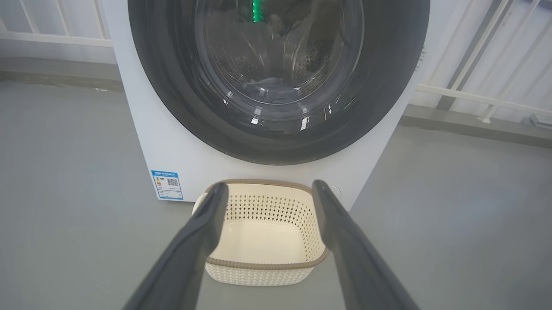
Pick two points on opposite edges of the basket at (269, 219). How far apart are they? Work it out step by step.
Actual size ≈ 22.0 cm
Opposite edges: (264, 285), (273, 181)
Size in the image = √((273 − 264)² + (285 − 181)²) = 104 px
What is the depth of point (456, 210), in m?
0.71
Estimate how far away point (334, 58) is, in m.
0.38
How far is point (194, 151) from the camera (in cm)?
46.6
